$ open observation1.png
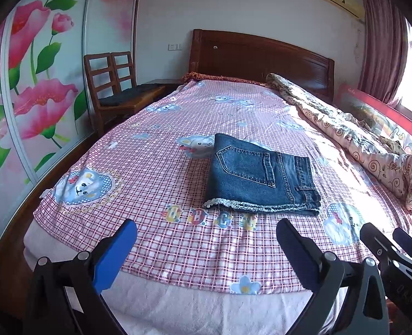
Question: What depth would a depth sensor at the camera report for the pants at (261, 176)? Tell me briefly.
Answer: Looks like 36.3 cm.

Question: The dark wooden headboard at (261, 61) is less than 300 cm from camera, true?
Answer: Yes.

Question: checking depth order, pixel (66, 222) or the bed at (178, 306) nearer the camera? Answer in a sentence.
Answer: It looks like the bed at (178, 306) is nearer.

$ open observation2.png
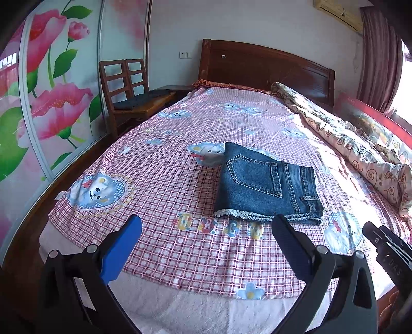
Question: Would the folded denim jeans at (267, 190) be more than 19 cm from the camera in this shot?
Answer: Yes.

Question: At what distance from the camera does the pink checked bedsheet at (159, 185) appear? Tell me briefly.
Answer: Estimated at 37.4 cm.

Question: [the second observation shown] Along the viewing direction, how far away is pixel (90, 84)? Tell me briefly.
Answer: Somewhere near 99.9 cm.

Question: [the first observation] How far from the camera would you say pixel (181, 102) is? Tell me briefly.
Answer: 91.4 cm, roughly.

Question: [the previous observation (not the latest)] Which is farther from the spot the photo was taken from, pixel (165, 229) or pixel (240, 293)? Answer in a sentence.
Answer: I'd go with pixel (165, 229).

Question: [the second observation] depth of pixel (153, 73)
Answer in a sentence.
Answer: It's about 184.4 cm away.

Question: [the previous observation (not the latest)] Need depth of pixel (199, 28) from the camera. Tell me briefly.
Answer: Close to 151.2 cm.

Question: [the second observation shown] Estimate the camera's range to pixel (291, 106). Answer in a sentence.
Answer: Pixel (291, 106) sits about 113.4 cm away.

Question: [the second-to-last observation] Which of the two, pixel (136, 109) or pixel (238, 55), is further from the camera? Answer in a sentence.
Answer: The more distant is pixel (238, 55).

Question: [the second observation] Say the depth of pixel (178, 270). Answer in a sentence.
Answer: Pixel (178, 270) sits about 22.1 cm away.

